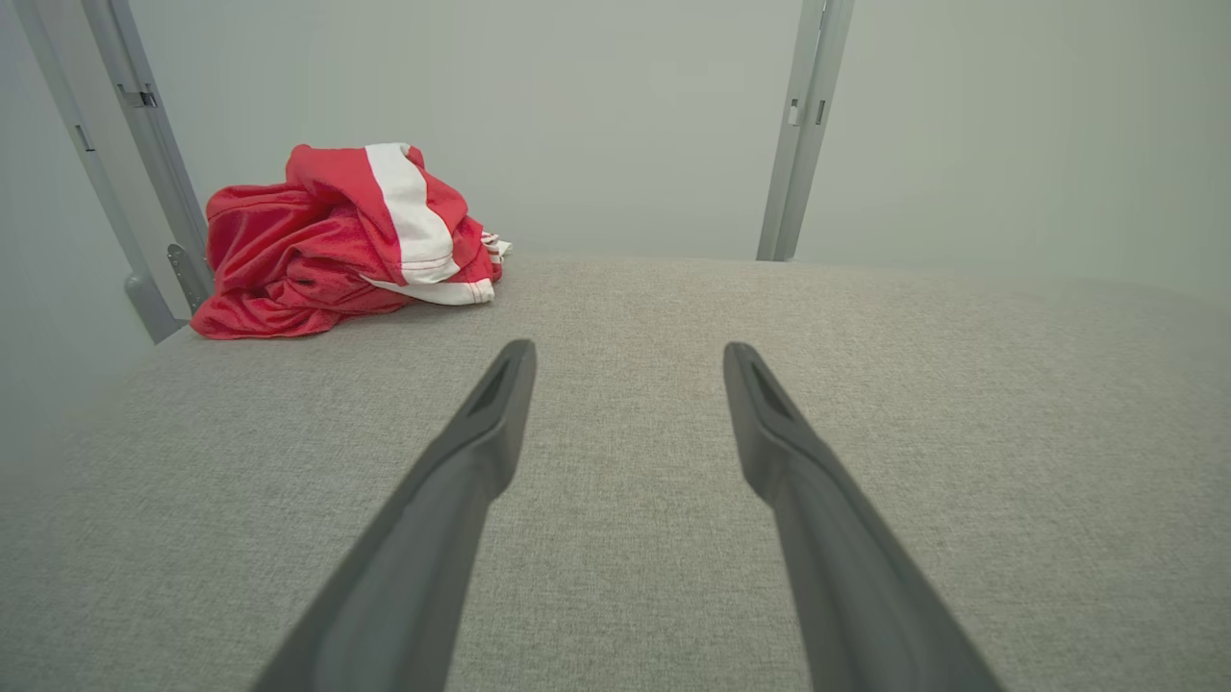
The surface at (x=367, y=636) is 14.3 cm above the work surface.
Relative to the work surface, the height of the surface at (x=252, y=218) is 6.5 cm.
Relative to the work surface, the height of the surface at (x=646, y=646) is 0.0 cm.
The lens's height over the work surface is 20.3 cm.
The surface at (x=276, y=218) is 6.3 cm above the work surface.
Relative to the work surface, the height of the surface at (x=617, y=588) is 0.0 cm.
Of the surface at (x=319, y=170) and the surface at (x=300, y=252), the surface at (x=319, y=170) is higher.
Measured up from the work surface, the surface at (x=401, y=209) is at 7.3 cm.
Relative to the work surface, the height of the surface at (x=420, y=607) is 14.1 cm.
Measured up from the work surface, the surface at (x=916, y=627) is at 14.6 cm.
